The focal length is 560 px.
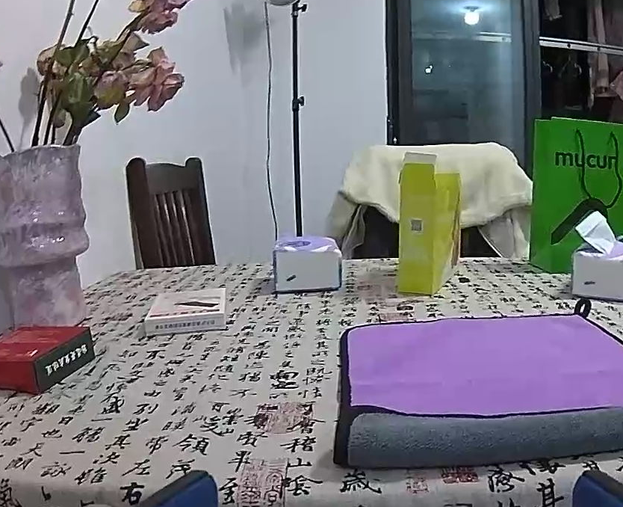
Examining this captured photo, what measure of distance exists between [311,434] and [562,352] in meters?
0.262

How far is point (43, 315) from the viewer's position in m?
0.665

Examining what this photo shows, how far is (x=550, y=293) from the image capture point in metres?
0.739

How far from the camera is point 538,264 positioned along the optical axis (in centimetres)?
91.8

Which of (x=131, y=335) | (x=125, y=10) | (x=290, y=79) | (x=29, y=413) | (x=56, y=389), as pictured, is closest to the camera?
(x=29, y=413)

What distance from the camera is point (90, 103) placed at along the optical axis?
0.670 m

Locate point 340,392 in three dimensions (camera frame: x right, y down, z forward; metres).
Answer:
(0.022, 0.109, 0.431)

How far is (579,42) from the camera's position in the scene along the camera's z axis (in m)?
2.959

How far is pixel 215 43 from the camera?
1.827m

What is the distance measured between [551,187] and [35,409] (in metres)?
0.823

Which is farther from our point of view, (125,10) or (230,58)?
(230,58)

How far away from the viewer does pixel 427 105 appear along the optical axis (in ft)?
7.772

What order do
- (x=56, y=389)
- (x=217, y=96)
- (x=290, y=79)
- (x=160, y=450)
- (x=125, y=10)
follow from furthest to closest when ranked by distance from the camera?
(x=290, y=79) > (x=217, y=96) > (x=125, y=10) > (x=56, y=389) > (x=160, y=450)

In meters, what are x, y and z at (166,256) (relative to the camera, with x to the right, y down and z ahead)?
(-0.344, 0.001, 1.295)

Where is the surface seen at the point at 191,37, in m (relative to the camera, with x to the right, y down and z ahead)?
(-0.377, -0.662, 1.590)

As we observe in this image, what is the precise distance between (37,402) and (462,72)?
2.292 metres

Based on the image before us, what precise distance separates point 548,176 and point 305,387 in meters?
0.639

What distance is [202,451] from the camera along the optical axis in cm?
35.1

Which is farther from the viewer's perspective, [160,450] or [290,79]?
[290,79]

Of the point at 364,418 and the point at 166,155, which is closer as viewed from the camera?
the point at 364,418

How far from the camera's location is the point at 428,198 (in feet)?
2.400

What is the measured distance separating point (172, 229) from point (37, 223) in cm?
71.5

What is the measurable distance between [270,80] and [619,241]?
1.637m
